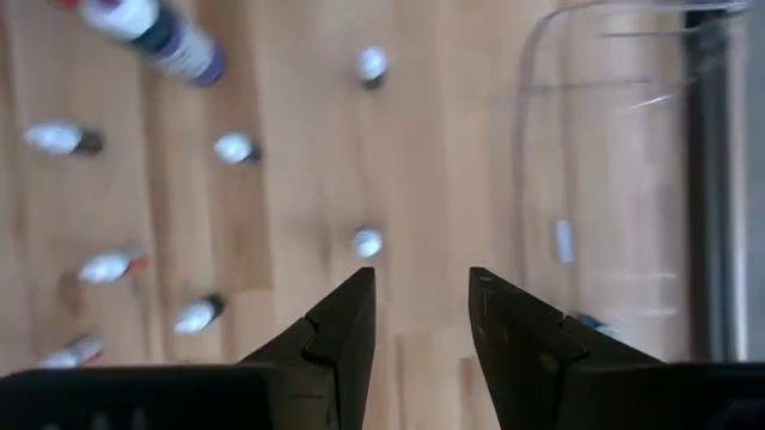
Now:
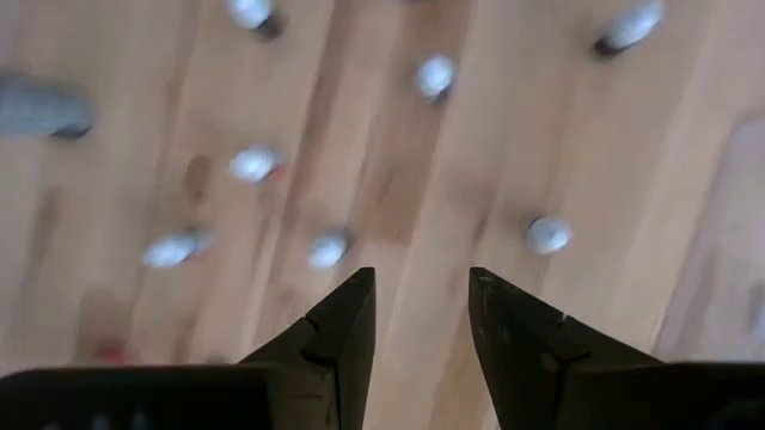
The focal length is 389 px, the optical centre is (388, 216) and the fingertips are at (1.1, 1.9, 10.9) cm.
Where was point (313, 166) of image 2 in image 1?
[170, 249]
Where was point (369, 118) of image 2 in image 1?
[204, 194]
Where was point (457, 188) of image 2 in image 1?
[295, 226]
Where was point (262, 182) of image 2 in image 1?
[126, 278]
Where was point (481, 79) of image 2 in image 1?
[283, 133]
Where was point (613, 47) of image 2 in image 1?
[367, 79]
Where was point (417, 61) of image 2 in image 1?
[227, 134]
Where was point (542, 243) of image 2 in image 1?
[362, 251]
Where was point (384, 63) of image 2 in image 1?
[200, 143]
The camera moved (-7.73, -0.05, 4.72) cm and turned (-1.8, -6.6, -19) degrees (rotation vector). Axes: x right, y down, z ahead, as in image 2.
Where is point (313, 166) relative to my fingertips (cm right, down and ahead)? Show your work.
Same point in image 1: (170, 249)
Lens distortion: small
Without the rotation = (170, 249) rotated by (1.8, 6.6, 19) degrees = (228, 174)
Disparity in x = 228 - 313 = -85 px
Pixels from centre = 228 - 388 = -160 px
Depth = (focal length · move right - pixels from centre · move ahead) / disparity = (389 · (-7.73) - (-160) · 4.72) / (-85) = (-3006.97 - (-755.2)) / (-85) = -2251.77 / (-85) = 26.5 cm
Right of the camera = (x - centre x) · depth / focal length = (313 - 388) · 26.5 / 389 = -5.1 cm
Down from the camera = (y - centre y) · depth / focal length = (166 - 216) · 26.5 / 389 = -3.4 cm
Offset = (right, down, depth) - fingertips = (-5.1, -3.4, 26.5) - (1.1, 1.9, 10.9) = (-6.2, -5.3, 15.6) cm
Would the fingertips close on that exact spot? no
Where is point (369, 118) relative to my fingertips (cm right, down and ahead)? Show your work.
Same point in image 1: (204, 194)
Lens distortion: small
Without the rotation = (204, 194) rotated by (1.8, 6.6, 19) degrees = (273, 134)
Disparity in x = 273 - 369 = -96 px
Pixels from centre = 273 - 388 = -115 px
Depth = (focal length · move right - pixels from centre · move ahead) / disparity = (389 · (-7.73) - (-115) · 4.72) / (-96) = (-3006.97 - (-542.8)) / (-96) = -2464.17 / (-96) = 25.7 cm
Right of the camera = (x - centre x) · depth / focal length = (369 - 388) · 25.7 / 389 = -1.3 cm
Down from the camera = (y - centre y) · depth / focal length = (118 - 216) · 25.7 / 389 = -6.5 cm
Offset = (right, down, depth) - fingertips = (-1.3, -6.5, 25.7) - (1.1, 1.9, 10.9) = (-2.4, -8.4, 14.8) cm
Would the fingertips close on that exact spot? no
